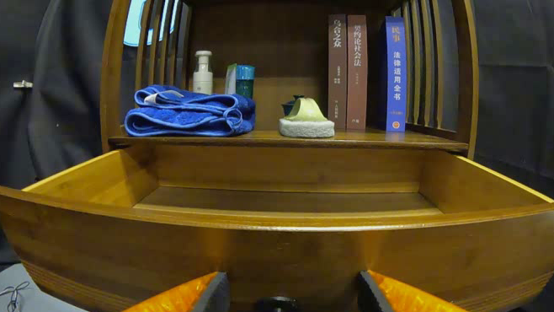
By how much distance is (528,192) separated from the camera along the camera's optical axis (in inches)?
7.05

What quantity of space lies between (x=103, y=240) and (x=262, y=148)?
1.056 ft

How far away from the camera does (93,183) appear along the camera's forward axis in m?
0.280

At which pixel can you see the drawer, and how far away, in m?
[290,248], 0.131 m

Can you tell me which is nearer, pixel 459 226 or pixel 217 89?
pixel 459 226

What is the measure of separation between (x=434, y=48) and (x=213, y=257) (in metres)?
0.499

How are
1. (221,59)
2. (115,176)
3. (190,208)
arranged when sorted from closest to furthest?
(115,176)
(190,208)
(221,59)

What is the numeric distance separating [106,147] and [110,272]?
0.833ft

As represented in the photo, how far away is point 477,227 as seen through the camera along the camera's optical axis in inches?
4.88

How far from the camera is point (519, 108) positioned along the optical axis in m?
0.615

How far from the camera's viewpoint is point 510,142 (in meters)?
0.663

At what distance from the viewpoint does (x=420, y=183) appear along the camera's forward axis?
438mm

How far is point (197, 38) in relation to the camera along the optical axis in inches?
25.01

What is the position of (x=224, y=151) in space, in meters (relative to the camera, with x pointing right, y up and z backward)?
(-0.086, 0.009, -0.446)

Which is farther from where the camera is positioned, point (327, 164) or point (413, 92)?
point (413, 92)

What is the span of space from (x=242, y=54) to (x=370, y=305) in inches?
26.22

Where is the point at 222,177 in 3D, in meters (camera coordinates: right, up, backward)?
(-0.092, -0.041, -0.459)

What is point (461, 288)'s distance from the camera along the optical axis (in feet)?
0.435
